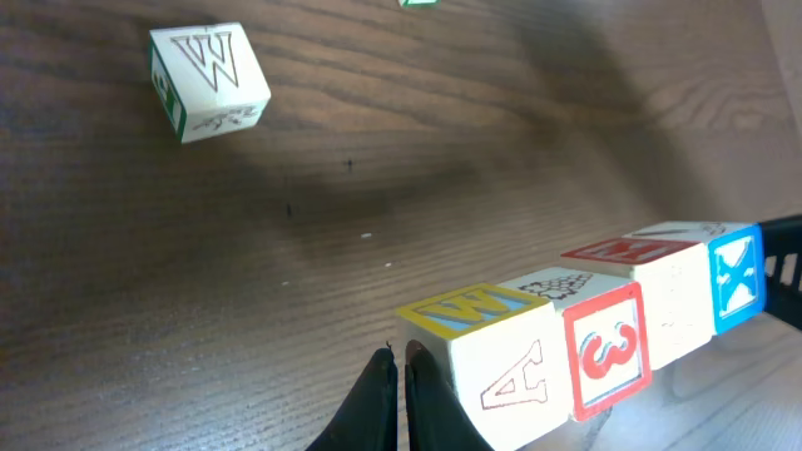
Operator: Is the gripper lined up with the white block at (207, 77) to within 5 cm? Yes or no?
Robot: No.
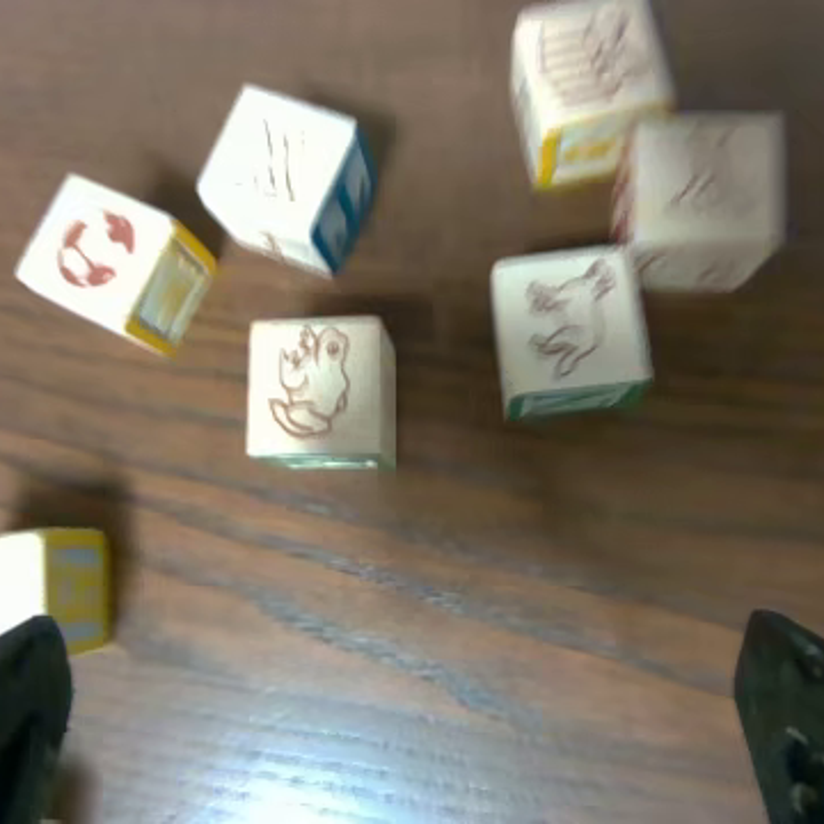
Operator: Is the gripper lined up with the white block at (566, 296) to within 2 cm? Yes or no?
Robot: No.
